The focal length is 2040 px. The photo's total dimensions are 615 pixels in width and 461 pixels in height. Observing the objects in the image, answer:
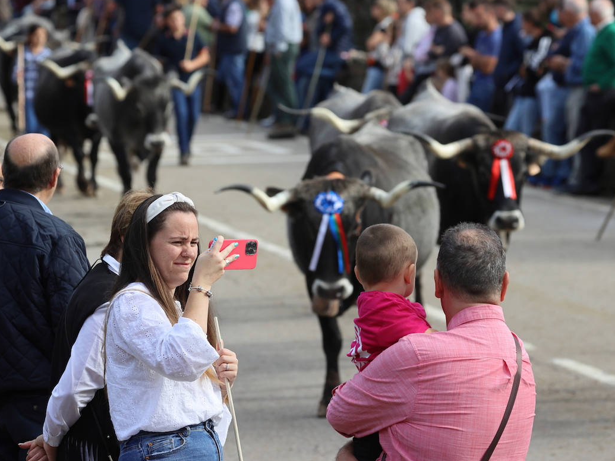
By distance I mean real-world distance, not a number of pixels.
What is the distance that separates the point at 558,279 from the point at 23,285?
13.1m

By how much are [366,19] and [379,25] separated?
30.9 ft

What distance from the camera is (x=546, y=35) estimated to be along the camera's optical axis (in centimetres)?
2894

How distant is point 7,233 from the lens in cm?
747

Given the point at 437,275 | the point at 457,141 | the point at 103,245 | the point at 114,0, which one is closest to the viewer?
the point at 437,275

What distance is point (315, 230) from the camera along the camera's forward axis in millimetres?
13089

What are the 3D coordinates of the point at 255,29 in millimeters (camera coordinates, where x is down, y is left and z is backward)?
(-3918, 1019, -39715)

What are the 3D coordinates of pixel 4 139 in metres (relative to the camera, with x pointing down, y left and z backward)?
(-1.52, 5.07, -34.01)

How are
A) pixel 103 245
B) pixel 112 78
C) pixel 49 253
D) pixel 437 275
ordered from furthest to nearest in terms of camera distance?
pixel 112 78 > pixel 103 245 > pixel 49 253 > pixel 437 275

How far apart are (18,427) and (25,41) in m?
25.2

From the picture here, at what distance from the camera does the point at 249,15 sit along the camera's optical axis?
4049 centimetres

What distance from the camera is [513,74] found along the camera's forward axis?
28942 mm

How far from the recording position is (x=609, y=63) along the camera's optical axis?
2651 cm

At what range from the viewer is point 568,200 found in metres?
27.6

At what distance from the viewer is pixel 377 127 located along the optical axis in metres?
18.3

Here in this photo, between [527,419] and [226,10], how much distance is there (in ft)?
109

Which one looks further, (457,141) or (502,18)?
(502,18)

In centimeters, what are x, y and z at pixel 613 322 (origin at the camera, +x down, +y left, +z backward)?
(78, -258, -1724)

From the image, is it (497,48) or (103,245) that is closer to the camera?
(103,245)

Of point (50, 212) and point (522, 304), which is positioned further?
point (522, 304)

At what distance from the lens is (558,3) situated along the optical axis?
100 feet

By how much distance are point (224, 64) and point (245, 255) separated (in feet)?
113

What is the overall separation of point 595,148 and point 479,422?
2239cm
